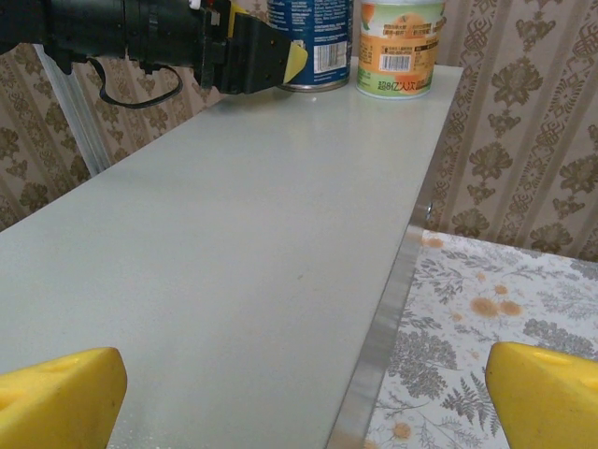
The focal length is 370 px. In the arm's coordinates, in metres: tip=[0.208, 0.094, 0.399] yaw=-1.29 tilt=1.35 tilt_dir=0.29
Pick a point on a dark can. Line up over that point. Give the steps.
Dark can: pixel (319, 25)
Where the gripper would land: (310, 432)
Gap right in the image ≈ 0.018 m
Gap up in the image ≈ 0.325 m
Image right, in the arm's axes = (cos(yaw), sin(yaw)) = (cos(-1.29), sin(-1.29)) = (0.277, -0.961)
Image up, in the arm's axes = (-sin(yaw), cos(yaw)) = (0.961, 0.277)
Move = gap right × image right + gap up × image up = 0.018 × (0.277, -0.961) + 0.325 × (0.961, 0.277) = (0.317, 0.073) m
Target = tip + move = (0.208, 0.094) + (0.317, 0.073) = (0.525, 0.167) m
Length of the move = √(0.317² + 0.073²) = 0.325 m
Lined up to begin with (within 0.02 m)? 0.325 ≥ 0.02, so no
